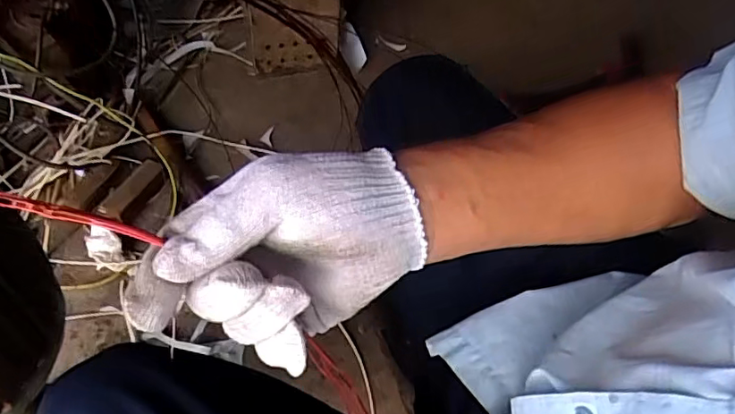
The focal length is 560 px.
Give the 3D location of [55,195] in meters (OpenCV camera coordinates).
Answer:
(-0.568, -0.021, 0.973)

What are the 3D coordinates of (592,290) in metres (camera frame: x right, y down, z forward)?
(0.174, 0.065, 0.456)

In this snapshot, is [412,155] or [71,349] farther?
[71,349]

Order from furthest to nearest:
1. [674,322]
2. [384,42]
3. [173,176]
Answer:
[384,42] > [173,176] > [674,322]

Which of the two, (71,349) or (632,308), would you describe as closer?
(632,308)

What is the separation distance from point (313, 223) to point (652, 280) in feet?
0.852

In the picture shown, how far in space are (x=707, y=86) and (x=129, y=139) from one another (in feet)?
3.110

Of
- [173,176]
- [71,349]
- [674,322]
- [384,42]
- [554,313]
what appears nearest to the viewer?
[674,322]

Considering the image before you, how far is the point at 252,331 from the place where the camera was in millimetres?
264

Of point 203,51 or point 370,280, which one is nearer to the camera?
point 370,280

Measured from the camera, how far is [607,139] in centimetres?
34.8

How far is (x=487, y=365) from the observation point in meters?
0.431

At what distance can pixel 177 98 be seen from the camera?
116.7 centimetres

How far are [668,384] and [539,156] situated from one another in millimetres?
135

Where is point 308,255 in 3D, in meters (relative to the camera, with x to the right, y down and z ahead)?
(-0.030, 0.024, 0.278)

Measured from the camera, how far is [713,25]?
1646mm

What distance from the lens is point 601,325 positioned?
37.5cm

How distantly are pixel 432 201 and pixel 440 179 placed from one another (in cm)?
1.6

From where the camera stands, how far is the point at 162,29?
49.72 inches

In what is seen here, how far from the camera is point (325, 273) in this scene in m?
0.284

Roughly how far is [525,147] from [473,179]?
43 mm

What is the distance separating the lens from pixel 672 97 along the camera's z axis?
363 mm

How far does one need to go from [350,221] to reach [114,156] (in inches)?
35.02
